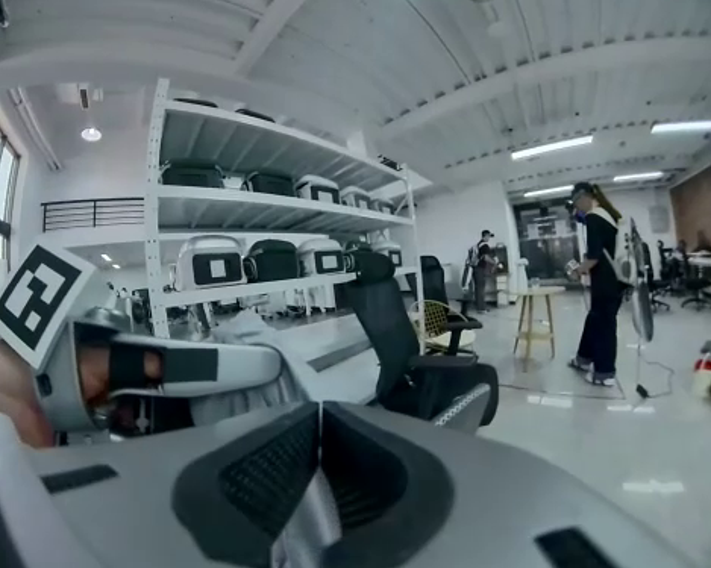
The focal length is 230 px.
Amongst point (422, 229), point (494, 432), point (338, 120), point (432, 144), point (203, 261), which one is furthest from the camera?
point (422, 229)

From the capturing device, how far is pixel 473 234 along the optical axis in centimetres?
461.9

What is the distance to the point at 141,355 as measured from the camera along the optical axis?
91 millimetres

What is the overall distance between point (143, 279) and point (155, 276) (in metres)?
7.436

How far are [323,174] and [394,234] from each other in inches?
150.14

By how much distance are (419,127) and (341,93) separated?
1.049m

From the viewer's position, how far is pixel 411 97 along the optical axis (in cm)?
216.9

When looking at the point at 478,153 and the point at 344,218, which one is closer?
the point at 344,218

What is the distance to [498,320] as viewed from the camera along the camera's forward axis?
3485 mm

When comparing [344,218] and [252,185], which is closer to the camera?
[252,185]

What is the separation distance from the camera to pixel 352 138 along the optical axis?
7.904 ft

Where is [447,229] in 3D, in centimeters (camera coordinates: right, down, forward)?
(204.1, -118.7, 488.6)

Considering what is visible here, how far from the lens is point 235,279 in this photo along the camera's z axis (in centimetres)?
101.6

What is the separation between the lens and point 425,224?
202.61 inches

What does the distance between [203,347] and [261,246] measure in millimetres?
1149

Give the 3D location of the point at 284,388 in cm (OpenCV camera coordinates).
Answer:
(-4.8, 7.3, 14.6)

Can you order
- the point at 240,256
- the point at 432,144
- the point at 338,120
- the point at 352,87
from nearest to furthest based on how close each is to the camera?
the point at 240,256 < the point at 352,87 < the point at 338,120 < the point at 432,144

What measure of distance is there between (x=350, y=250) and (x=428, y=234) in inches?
156.84

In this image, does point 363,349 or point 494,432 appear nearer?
point 494,432

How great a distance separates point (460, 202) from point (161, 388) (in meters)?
5.468

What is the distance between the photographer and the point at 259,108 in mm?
1713

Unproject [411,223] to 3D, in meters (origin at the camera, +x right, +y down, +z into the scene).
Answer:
(0.500, -0.532, 1.991)

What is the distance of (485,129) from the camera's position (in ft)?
9.109
